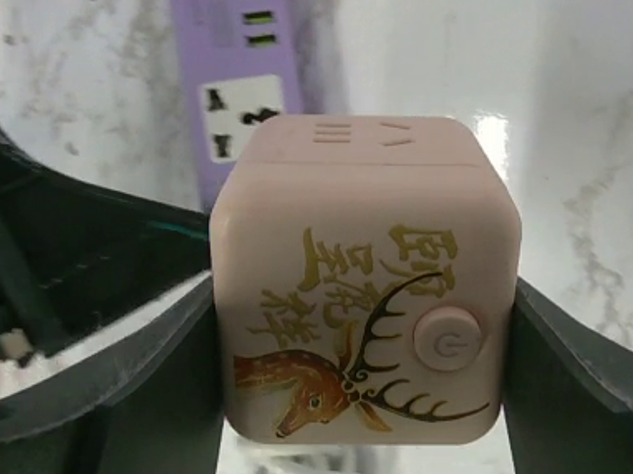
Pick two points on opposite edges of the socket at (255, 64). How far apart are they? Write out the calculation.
Actual size ≈ 4.9 cm
Endpoints: (181, 77), (297, 58)
Size in pixels = √((297 - 181)² + (77 - 58)²) = 118 px
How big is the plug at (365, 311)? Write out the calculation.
Actual size ≈ 7.1 cm
Endpoints: (365, 118), (365, 444)
Size in pixels = 444 - 118 = 326 px
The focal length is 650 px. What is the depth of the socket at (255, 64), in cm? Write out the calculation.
Depth = focal length · actual size / size in pixels = 650 · 4.9 / 118 = 27.0 cm
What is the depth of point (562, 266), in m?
0.256
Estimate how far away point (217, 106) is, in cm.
27.3
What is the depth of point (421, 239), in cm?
11.3
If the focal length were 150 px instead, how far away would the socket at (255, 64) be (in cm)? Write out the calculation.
Depth = focal length · actual size / size in pixels = 150 · 4.9 / 118 = 6.2 cm
